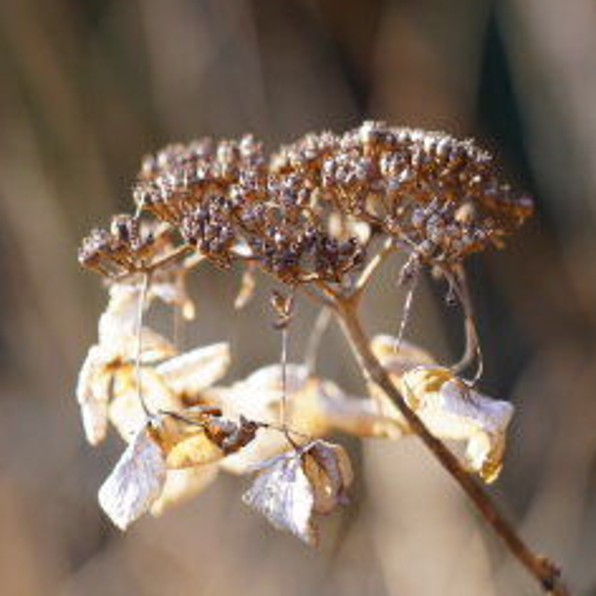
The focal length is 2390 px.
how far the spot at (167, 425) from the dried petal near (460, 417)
0.056 m
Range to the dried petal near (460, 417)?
0.461 m
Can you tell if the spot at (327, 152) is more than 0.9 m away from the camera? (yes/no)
no
